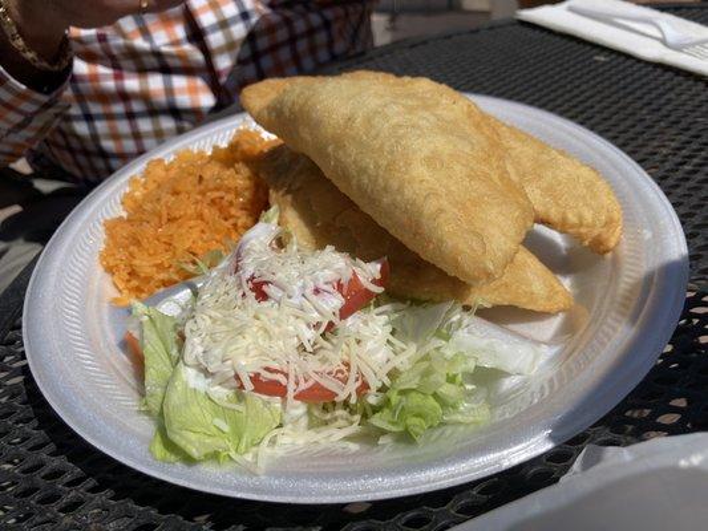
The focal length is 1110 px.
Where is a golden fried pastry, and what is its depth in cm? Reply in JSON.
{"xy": [375, 243], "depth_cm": 48.0}
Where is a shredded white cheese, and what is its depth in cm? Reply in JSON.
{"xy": [288, 321], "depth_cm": 42.2}
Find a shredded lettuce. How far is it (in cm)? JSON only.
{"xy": [380, 409], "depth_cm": 41.5}
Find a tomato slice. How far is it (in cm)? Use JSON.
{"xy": [346, 291], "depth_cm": 43.1}
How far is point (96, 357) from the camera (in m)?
0.450
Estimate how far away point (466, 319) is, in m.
0.438
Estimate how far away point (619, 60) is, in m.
0.642
